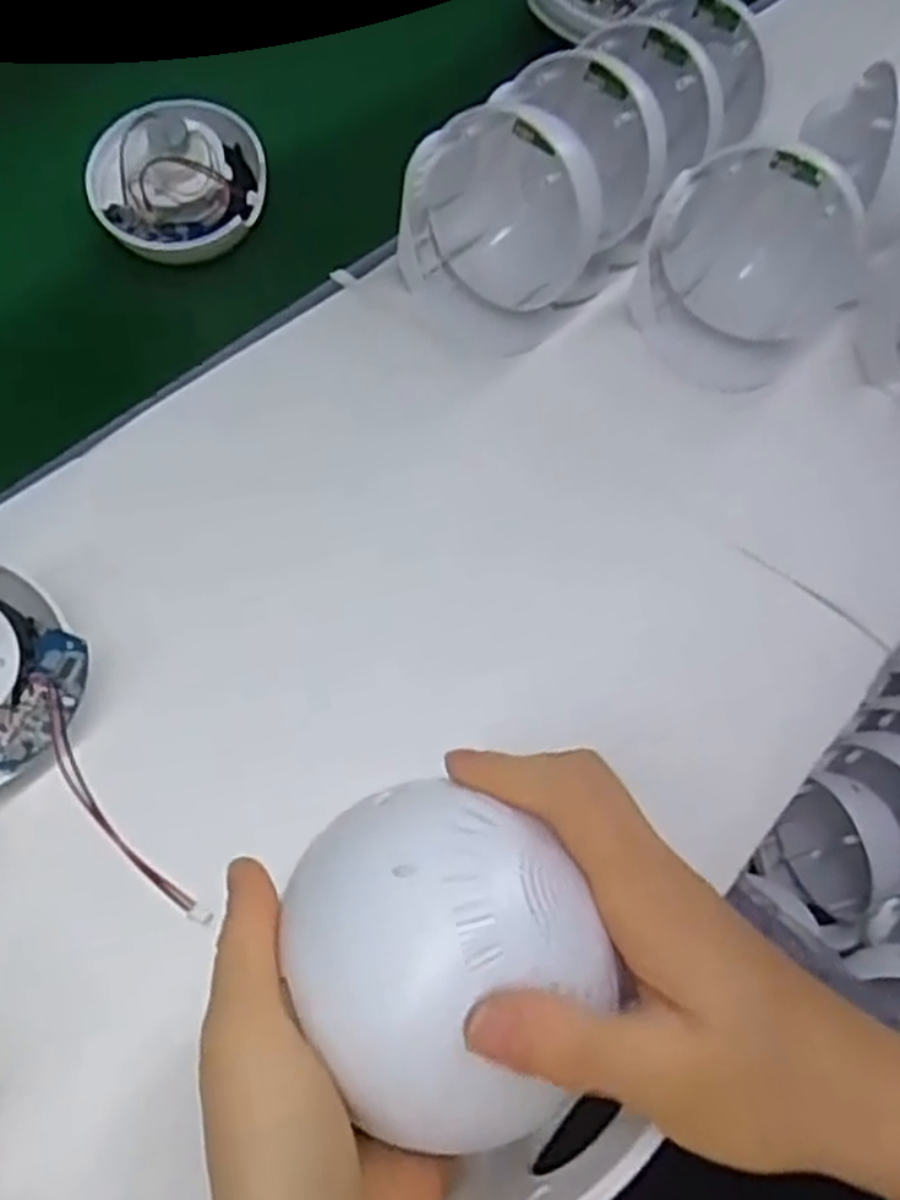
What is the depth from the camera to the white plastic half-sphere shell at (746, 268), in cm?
54.9
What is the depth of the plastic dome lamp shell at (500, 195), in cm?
55.5
